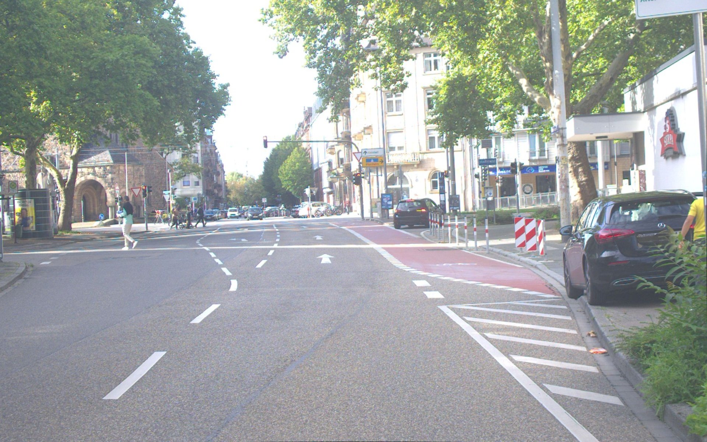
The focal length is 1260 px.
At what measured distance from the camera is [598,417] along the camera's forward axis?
863cm

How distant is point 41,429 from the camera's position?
8.47m

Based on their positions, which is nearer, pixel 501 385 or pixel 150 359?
pixel 501 385

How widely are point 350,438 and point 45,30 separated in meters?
50.5

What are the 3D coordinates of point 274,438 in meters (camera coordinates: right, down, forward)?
(-0.49, 1.40, 8.03)

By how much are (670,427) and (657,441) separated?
1.90 ft

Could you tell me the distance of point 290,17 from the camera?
46.3 m

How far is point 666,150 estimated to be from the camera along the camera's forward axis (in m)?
34.4

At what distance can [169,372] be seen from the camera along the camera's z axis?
37.0 feet

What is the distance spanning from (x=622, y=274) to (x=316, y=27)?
30.0m

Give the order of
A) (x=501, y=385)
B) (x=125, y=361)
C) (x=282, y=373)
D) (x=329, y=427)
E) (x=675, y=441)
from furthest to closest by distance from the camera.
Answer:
(x=125, y=361) → (x=282, y=373) → (x=501, y=385) → (x=329, y=427) → (x=675, y=441)

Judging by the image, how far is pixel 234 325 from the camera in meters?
15.4

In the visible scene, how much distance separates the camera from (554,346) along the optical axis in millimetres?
12838

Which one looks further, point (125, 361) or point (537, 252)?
point (537, 252)

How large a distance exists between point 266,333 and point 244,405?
502cm

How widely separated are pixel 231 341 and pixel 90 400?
407cm

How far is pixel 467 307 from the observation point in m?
17.4

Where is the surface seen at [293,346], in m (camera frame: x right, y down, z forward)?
(-0.59, 1.32, 12.97)

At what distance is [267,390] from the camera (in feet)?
32.8

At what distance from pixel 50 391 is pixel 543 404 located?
3961 millimetres

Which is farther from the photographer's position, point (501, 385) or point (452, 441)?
point (501, 385)

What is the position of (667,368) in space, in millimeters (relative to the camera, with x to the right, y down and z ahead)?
(2187, 1042, 8727)

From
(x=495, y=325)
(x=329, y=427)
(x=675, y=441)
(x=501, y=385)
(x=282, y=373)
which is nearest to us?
(x=675, y=441)
